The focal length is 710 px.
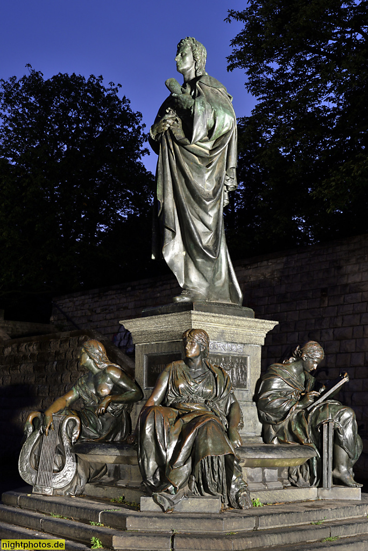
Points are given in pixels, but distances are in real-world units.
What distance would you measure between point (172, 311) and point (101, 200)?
21512 millimetres

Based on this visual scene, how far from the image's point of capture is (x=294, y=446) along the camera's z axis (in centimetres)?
571

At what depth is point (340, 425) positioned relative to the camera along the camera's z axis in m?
5.94

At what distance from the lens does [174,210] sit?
20.3 feet

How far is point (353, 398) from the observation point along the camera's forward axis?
1348 centimetres

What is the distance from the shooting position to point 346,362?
1400 centimetres

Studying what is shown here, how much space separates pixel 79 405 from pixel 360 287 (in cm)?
613

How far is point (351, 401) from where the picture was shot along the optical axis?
44.3 ft

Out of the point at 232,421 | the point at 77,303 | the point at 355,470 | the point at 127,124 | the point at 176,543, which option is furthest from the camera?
the point at 127,124

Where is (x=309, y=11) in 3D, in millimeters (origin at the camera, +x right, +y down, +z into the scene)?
(3106, -6538, 17656)

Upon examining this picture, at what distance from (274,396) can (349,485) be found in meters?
0.99

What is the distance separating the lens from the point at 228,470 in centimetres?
493

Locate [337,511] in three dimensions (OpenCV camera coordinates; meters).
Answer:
(1.14, 1.75, 5.29)

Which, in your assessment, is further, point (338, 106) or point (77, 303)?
point (77, 303)

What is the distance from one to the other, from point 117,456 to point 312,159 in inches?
545

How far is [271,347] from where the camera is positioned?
625 inches

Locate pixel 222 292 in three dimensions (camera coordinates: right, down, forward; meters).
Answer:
(0.33, 0.15, 6.18)

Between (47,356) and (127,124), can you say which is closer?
(47,356)

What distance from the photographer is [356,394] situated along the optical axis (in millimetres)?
13445

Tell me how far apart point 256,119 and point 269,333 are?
6.46 m

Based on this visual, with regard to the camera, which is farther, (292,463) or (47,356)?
(47,356)

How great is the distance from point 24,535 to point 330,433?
8.34 ft

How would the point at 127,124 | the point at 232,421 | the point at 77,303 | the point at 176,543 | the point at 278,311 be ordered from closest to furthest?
the point at 176,543 < the point at 232,421 < the point at 278,311 < the point at 77,303 < the point at 127,124
